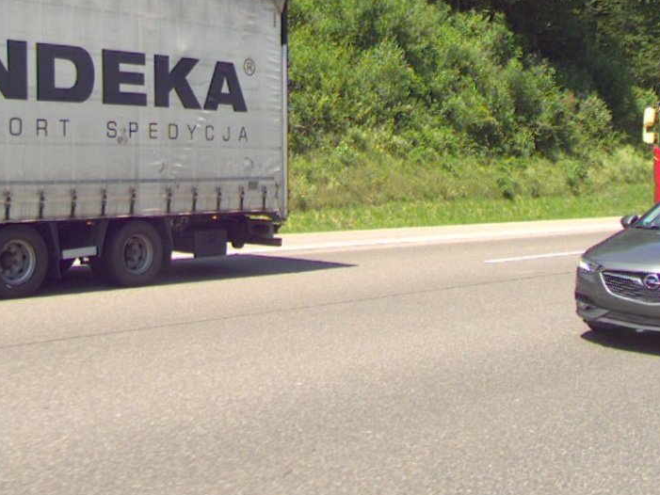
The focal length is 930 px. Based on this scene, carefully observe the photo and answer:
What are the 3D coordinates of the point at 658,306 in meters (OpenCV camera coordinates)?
(2.72, 0.46, 8.61)

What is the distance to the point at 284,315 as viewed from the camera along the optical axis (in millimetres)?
9559

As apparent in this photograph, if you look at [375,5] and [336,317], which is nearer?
[336,317]

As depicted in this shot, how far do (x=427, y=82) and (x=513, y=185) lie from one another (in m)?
5.37

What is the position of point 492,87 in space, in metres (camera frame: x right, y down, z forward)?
(7.06, -6.86, 42.90)

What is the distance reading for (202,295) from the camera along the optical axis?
35.9 feet

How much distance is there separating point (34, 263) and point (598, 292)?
619 cm

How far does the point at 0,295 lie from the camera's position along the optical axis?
10.4 meters

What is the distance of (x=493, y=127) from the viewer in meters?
40.5

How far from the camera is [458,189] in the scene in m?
34.9

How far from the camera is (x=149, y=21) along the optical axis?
11.6 m

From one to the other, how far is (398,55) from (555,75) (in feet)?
36.2

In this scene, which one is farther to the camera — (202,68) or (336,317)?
(202,68)

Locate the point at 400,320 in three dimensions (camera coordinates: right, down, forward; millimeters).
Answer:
(665, 685, 9658)

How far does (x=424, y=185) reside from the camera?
33.5 metres

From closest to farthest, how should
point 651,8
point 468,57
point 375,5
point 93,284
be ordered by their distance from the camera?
1. point 93,284
2. point 375,5
3. point 468,57
4. point 651,8

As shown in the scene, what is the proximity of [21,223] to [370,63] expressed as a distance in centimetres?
2673

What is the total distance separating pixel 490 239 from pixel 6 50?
13.6 m

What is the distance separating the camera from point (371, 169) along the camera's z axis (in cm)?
3231

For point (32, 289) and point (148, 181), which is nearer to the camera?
point (32, 289)

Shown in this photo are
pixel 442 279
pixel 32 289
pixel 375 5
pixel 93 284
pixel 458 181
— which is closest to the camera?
pixel 32 289

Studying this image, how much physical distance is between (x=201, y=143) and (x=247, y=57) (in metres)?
1.48

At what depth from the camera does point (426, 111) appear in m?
38.2
